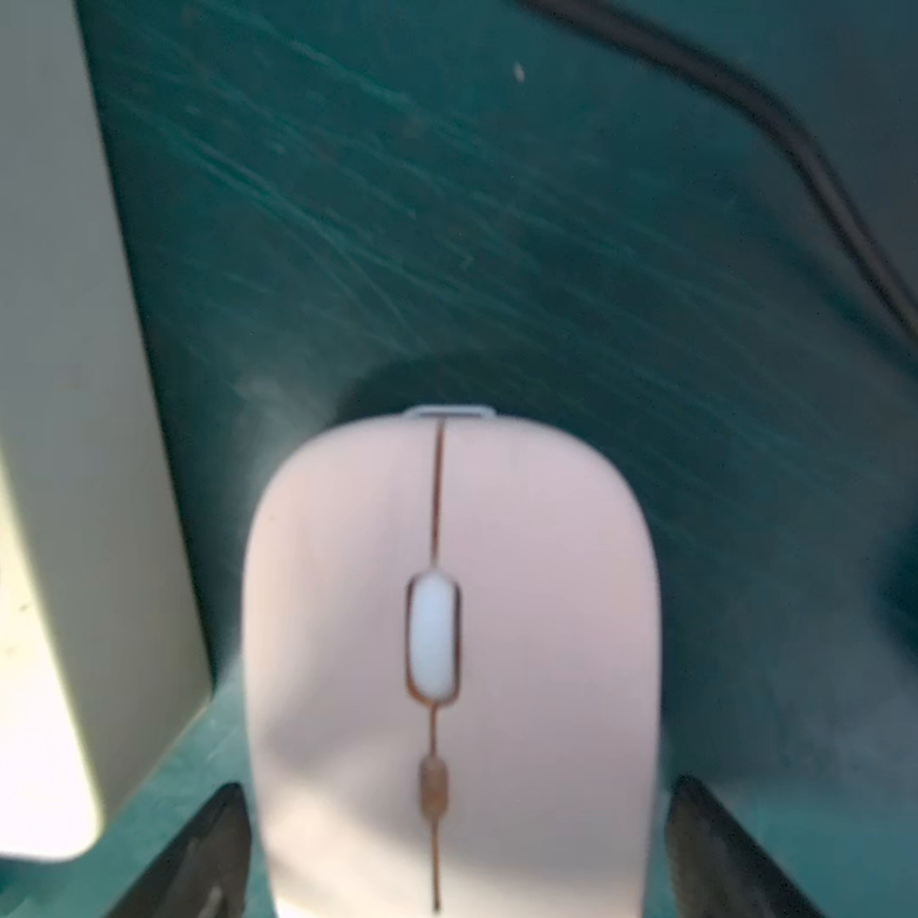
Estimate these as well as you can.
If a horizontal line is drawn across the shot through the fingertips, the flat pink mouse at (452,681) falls above it.
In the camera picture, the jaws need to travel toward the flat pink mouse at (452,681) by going up.
